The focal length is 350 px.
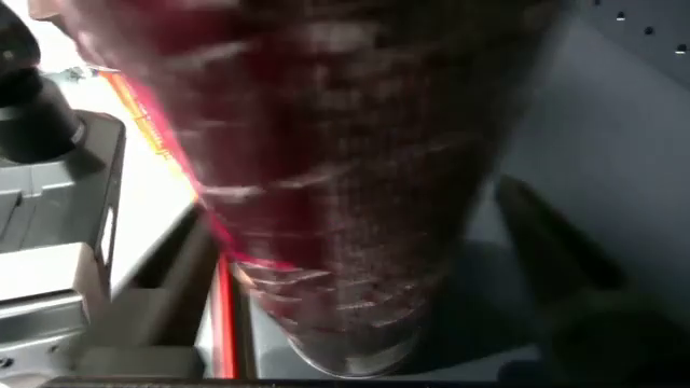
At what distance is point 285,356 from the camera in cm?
15.2

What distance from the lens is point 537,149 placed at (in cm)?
21.1

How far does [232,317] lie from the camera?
0.539 ft

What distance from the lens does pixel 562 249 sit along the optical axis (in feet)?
0.288

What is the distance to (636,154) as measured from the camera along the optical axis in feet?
0.659

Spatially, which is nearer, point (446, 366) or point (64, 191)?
point (446, 366)

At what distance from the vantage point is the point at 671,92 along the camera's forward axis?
0.224 meters

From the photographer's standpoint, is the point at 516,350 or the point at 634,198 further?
the point at 634,198

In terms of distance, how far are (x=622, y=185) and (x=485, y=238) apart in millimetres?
83

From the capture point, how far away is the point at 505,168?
0.207 metres

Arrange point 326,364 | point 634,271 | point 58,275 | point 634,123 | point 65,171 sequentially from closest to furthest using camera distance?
point 326,364 < point 634,271 < point 634,123 < point 58,275 < point 65,171

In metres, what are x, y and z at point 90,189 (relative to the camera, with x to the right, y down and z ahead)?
(-0.283, -0.005, 0.390)

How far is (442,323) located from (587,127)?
0.512 ft

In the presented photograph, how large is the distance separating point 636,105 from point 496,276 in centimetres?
15.8

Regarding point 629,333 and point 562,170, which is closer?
point 629,333

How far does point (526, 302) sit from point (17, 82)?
0.487 metres

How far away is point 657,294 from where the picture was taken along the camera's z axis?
0.158m

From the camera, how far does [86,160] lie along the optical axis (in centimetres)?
40.9

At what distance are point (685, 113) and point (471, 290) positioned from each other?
7.18 inches

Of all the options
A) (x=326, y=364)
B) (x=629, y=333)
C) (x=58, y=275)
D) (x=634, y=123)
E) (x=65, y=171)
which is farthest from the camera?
(x=65, y=171)

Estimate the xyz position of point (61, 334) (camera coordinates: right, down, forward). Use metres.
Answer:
(-0.252, 0.127, 0.312)

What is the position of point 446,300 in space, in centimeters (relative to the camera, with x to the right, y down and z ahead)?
(4.9, 5.1, 16.7)
